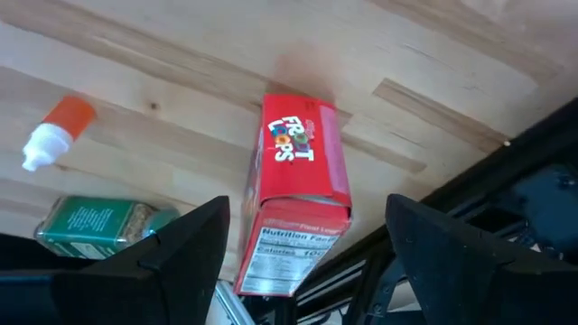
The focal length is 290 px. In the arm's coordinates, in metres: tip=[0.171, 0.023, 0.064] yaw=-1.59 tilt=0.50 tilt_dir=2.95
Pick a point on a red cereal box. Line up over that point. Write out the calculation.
Red cereal box: at (298, 198)
Where the gripper would land: (317, 158)
Error right in the picture: about -0.007 m
Error up in the picture: about -0.006 m
Picture right, in the arm's axes = (cos(yaw), sin(yaw)) = (cos(-1.59), sin(-1.59)) = (-0.019, -1.000)
Picture up, in the arm's axes = (-sin(yaw), cos(yaw)) = (1.000, -0.019)
Move = error right * picture right + error up * picture up = -0.007 * (-0.019, -1.000) + (-0.006) * (1.000, -0.019) = (-0.006, 0.007) m
New position = tip + move = (0.171, 0.023) + (-0.006, 0.007) = (0.165, 0.030) m
Distance to move = sqrt((-0.006)^2 + 0.007^2) = 0.009 m
Lined up before moving (within 0.02 m)? 0.009 < 0.02, so yes
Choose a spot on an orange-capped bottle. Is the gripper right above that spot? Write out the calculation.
Orange-capped bottle: at (67, 121)
Where the gripper would land: (317, 158)
Error right in the picture: about -0.143 m
Error up in the picture: about -0.016 m (measured parallel to the ground, though from here the point appears above the landing spot)
Picture right, in the arm's axes = (cos(yaw), sin(yaw)) = (cos(-1.59), sin(-1.59)) = (-0.019, -1.000)
Picture up, in the arm's axes = (-sin(yaw), cos(yaw)) = (1.000, -0.019)
Move = error right * picture right + error up * picture up = -0.143 * (-0.019, -1.000) + (-0.016) * (1.000, -0.019) = (-0.013, 0.143) m
New position = tip + move = (0.171, 0.023) + (-0.013, 0.143) = (0.158, 0.166) m
Distance to move = sqrt((-0.013)^2 + 0.143^2) = 0.144 m
Lined up (within 0.02 m)? 0.144 >= 0.02, so no
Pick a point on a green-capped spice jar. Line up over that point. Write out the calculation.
Green-capped spice jar: at (93, 226)
Where the gripper would land: (317, 158)
Error right in the picture: about -0.178 m
Error up in the picture: about -0.124 m
Picture right, in the arm's axes = (cos(yaw), sin(yaw)) = (cos(-1.59), sin(-1.59)) = (-0.019, -1.000)
Picture up, in the arm's axes = (-sin(yaw), cos(yaw)) = (1.000, -0.019)
Move = error right * picture right + error up * picture up = -0.178 * (-0.019, -1.000) + (-0.124) * (1.000, -0.019) = (-0.121, 0.180) m
New position = tip + move = (0.171, 0.023) + (-0.121, 0.180) = (0.050, 0.203) m
Distance to move = sqrt((-0.121)^2 + 0.180^2) = 0.217 m
Lined up before moving (within 0.02 m)? 0.217 >= 0.02, so no
